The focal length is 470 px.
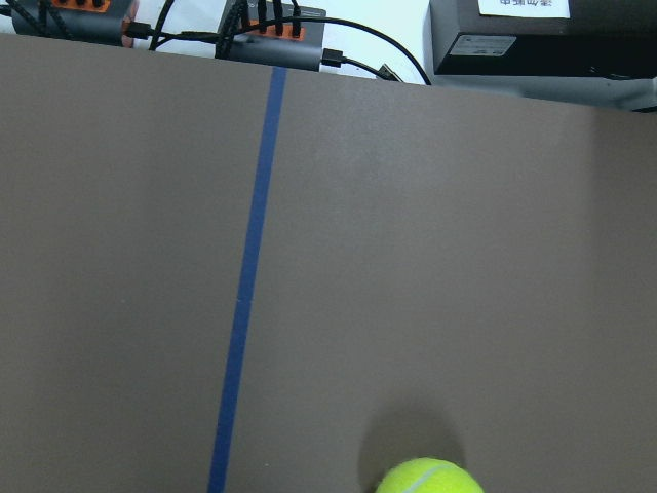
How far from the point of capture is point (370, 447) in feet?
0.87

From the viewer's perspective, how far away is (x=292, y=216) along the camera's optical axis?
0.899 feet

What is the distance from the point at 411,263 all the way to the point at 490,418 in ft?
0.34

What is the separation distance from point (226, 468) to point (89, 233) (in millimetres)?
146

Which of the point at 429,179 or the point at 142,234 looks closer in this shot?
the point at 142,234

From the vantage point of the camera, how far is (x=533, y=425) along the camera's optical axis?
0.28 meters

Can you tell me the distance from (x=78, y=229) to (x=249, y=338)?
0.359ft

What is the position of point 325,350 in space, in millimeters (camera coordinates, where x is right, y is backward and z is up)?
(-2, -268, -60)

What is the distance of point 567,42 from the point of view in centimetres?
32.4

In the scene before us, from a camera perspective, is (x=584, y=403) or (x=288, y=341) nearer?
(x=288, y=341)

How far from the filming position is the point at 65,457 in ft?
0.79

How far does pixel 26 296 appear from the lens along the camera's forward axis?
0.25 m

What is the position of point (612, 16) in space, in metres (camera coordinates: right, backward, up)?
(0.195, -0.324, 0.157)

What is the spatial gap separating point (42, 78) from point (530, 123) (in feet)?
0.96

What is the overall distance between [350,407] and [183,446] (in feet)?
0.30

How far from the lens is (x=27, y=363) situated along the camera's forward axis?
0.24 meters

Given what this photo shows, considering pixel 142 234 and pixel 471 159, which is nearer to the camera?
pixel 142 234

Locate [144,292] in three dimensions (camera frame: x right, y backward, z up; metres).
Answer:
(-0.100, -0.257, -0.026)

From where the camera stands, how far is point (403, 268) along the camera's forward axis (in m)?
0.28

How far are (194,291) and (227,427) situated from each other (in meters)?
0.08

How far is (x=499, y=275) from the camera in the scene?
0.951 ft
